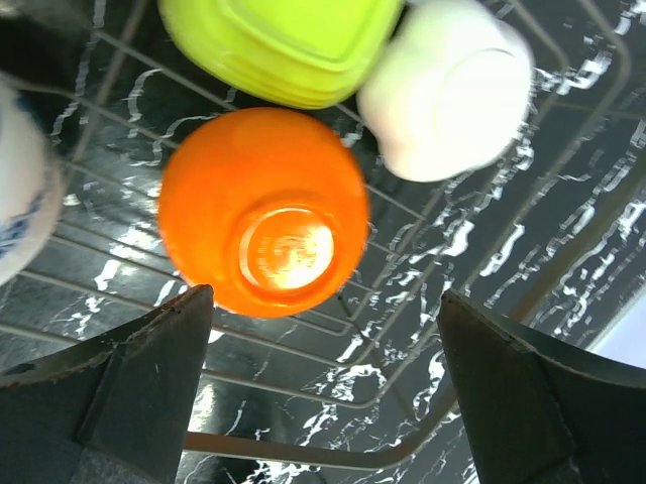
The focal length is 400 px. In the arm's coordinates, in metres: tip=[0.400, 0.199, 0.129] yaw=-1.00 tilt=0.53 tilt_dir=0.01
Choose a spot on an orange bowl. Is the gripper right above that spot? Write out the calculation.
Orange bowl: at (263, 199)
Going straight down, the gripper lands at: (299, 256)
Offset right in the picture ≈ -0.014 m
Offset up in the picture ≈ 0.028 m
Picture right, in the arm's axes = (cos(yaw), sin(yaw)) = (cos(-1.00), sin(-1.00)) = (0.540, -0.841)
Picture up, in the arm's axes = (-sin(yaw), cos(yaw)) = (0.841, 0.540)
Move = offset right * picture right + offset up * picture up = -0.014 * (0.540, -0.841) + 0.028 * (0.841, 0.540) = (0.016, 0.027) m
Goal = tip + move = (0.400, 0.199) + (0.016, 0.027) = (0.416, 0.226) m
Distance to move = sqrt(0.016^2 + 0.027^2) = 0.031 m
Lined up (within 0.02 m)? 0.031 >= 0.02, so no
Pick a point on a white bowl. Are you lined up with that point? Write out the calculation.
White bowl: at (442, 100)
Going straight down, the gripper lands at: (299, 256)
Offset right in the picture ≈ 0.079 m
Offset up in the picture ≈ 0.064 m
Picture right, in the arm's axes = (cos(yaw), sin(yaw)) = (cos(-1.00), sin(-1.00)) = (0.540, -0.841)
Picture up, in the arm's axes = (-sin(yaw), cos(yaw)) = (0.841, 0.540)
Move = offset right * picture right + offset up * picture up = 0.079 * (0.540, -0.841) + 0.064 * (0.841, 0.540) = (0.096, -0.032) m
Goal = tip + move = (0.400, 0.199) + (0.096, -0.032) = (0.496, 0.167) m
Distance to move = sqrt(0.096^2 + (-0.032)^2) = 0.101 m
Lined up (within 0.02 m)? 0.101 >= 0.02, so no
